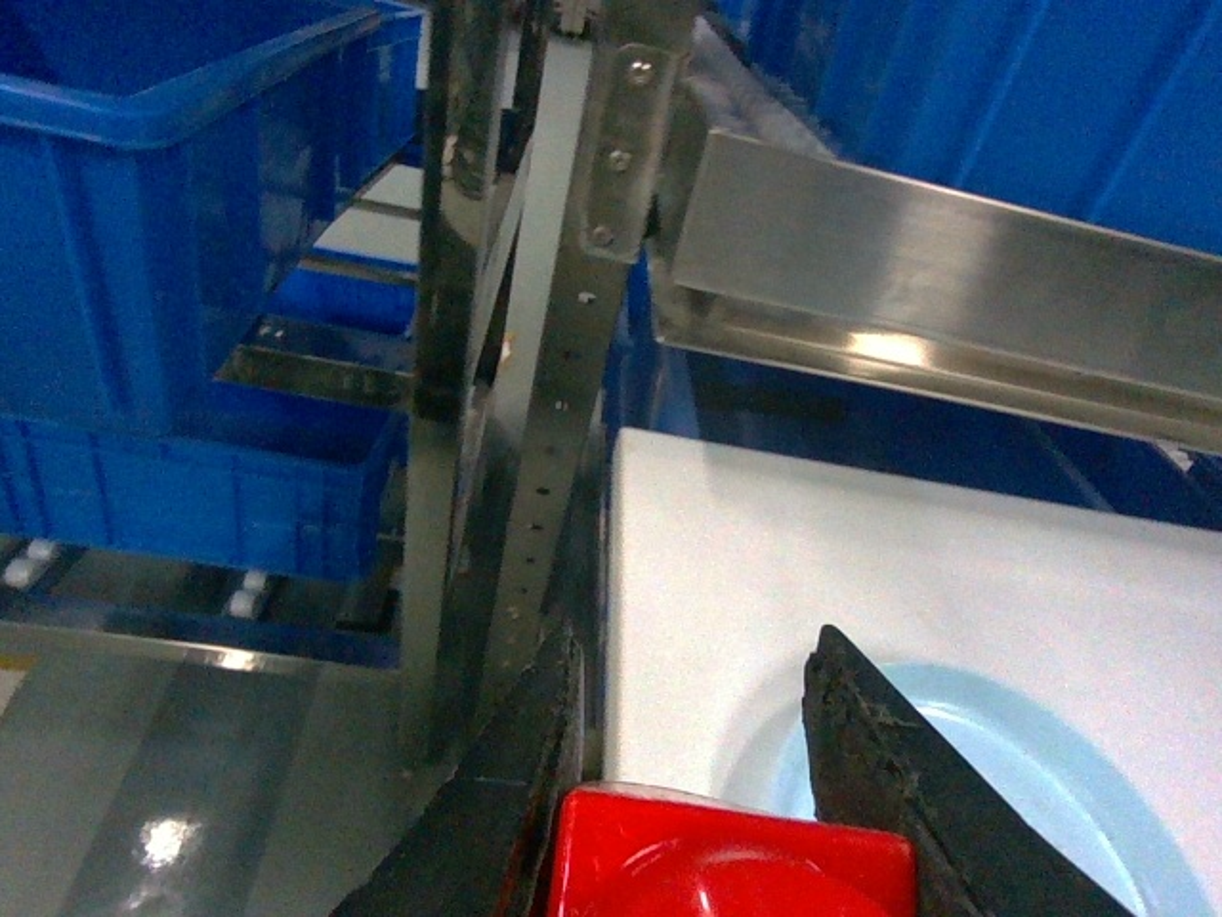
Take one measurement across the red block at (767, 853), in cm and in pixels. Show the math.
True size ~ 3.3 cm
Edges: (552, 853), (913, 853)
Size in pixels = 913 - 552 = 361 px
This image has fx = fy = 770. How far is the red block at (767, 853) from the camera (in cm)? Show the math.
Distance = focal length * true size / size in pixels = 770 * 3.3 / 361 = 7.0 cm
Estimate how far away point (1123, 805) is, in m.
0.33
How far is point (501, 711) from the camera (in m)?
0.08
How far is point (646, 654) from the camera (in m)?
0.35
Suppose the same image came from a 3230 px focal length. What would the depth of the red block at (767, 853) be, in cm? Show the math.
Distance = focal length * true size / size in pixels = 3230 * 3.3 / 361 = 29.5 cm
